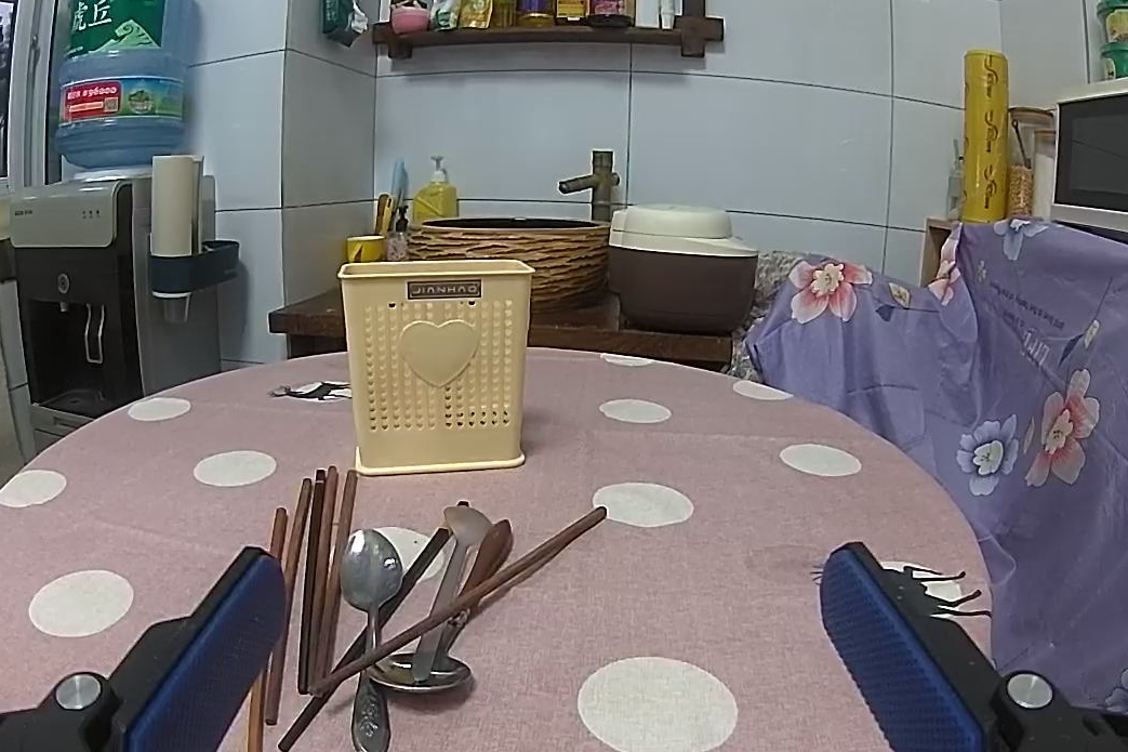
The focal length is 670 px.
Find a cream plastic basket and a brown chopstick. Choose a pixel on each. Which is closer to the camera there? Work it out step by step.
Cream plastic basket: at (434, 332), depth ≈ 47.8 cm
Brown chopstick: at (536, 557), depth ≈ 37.8 cm
Compare the depths: 37.8 < 47.8
Closer: brown chopstick
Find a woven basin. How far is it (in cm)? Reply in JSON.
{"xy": [566, 249], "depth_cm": 108.7}
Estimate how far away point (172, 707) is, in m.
0.07
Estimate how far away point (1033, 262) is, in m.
0.85
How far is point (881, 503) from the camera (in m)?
0.46
